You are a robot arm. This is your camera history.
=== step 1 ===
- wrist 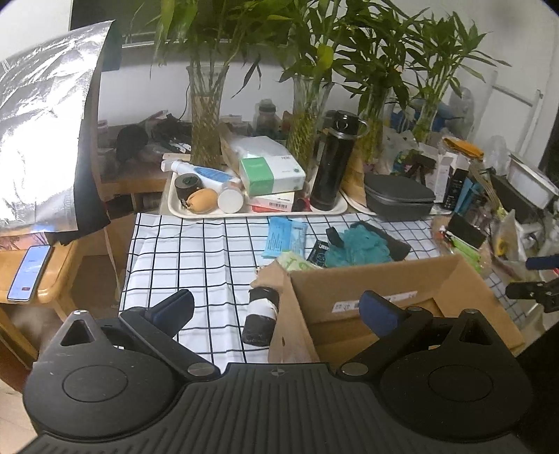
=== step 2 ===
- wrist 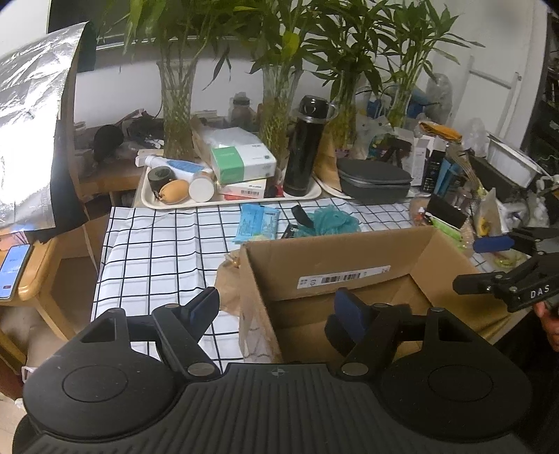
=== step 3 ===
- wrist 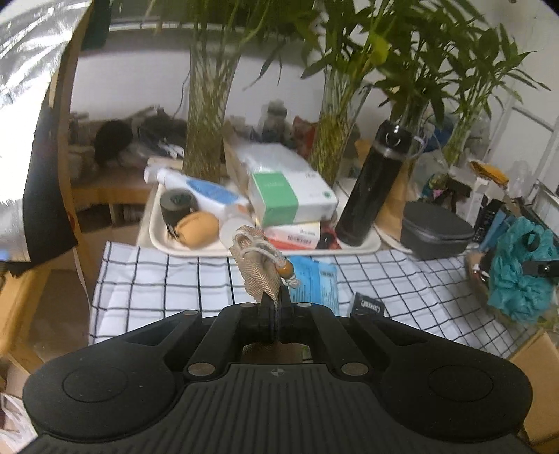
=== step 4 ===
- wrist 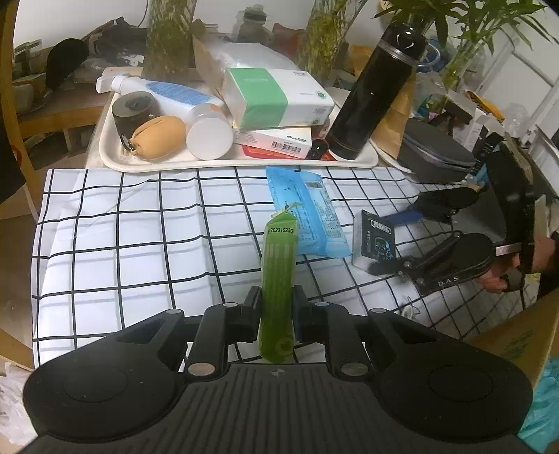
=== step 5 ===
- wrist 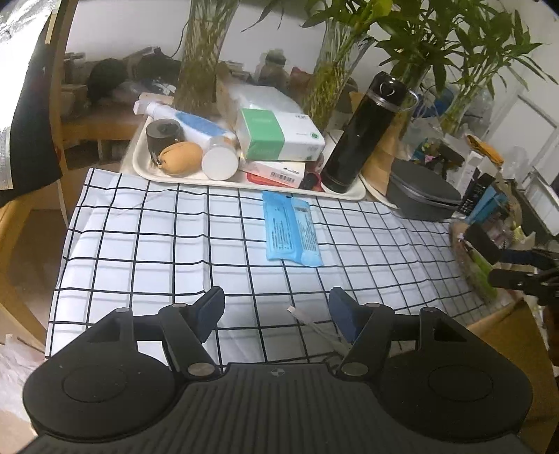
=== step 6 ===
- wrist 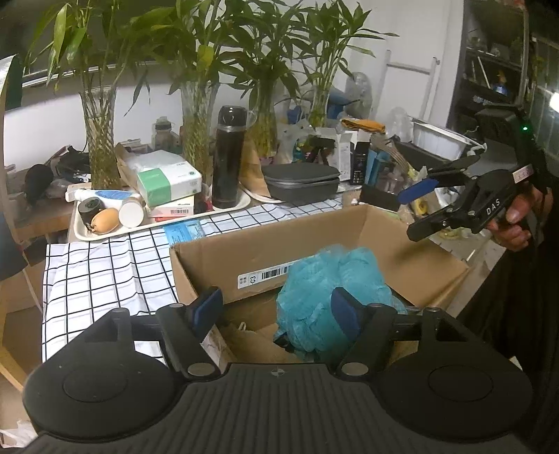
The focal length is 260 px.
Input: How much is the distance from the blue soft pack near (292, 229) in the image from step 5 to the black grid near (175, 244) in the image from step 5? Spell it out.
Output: sixteen centimetres
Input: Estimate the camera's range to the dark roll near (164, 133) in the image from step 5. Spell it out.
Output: thirty-six centimetres
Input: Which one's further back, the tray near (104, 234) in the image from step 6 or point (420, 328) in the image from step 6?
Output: the tray near (104, 234) in the image from step 6
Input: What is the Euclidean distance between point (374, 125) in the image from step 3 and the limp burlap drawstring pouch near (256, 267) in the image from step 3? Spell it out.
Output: one hundred twelve centimetres
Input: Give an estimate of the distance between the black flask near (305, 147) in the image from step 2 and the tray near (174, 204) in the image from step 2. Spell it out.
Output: thirty-one centimetres
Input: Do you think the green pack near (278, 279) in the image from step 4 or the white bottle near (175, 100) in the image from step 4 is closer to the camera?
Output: the green pack
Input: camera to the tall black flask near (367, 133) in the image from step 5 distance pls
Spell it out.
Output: forty centimetres
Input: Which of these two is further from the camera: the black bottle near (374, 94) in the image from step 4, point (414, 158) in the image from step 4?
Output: point (414, 158) in the image from step 4
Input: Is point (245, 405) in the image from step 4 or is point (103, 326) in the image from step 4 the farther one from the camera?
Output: point (103, 326) in the image from step 4
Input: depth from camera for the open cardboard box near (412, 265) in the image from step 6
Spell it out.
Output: twenty-nine centimetres
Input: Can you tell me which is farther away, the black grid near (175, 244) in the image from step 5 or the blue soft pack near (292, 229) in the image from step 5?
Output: the blue soft pack
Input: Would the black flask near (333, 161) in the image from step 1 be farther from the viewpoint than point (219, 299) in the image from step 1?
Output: yes
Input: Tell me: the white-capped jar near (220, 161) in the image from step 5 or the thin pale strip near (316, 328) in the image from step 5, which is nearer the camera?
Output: the thin pale strip
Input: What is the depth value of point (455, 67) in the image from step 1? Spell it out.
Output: fifty-seven centimetres
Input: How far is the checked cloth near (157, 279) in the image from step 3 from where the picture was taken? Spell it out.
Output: thirty-two centimetres
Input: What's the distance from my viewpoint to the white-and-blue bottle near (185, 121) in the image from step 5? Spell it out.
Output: forty centimetres
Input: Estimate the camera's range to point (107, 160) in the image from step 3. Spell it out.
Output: sixty-two centimetres
